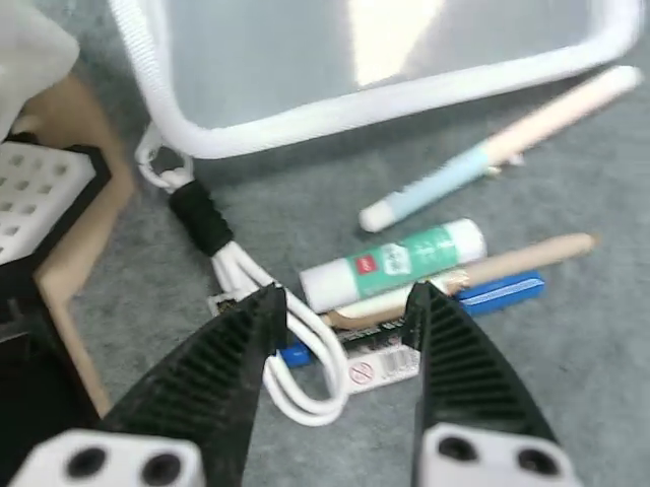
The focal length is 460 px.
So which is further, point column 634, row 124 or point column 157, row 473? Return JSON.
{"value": "point column 634, row 124"}
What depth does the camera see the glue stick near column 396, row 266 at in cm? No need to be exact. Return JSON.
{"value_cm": 20}
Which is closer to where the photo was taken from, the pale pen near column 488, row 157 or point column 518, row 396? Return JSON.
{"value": "point column 518, row 396"}
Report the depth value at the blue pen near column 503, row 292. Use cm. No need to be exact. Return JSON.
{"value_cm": 21}
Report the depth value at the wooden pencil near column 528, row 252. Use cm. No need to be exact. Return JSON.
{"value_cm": 22}
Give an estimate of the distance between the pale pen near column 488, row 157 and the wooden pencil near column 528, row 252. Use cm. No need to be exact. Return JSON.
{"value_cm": 5}
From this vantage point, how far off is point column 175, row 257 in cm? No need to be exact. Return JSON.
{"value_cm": 21}
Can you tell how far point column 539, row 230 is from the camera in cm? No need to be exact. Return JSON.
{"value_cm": 22}
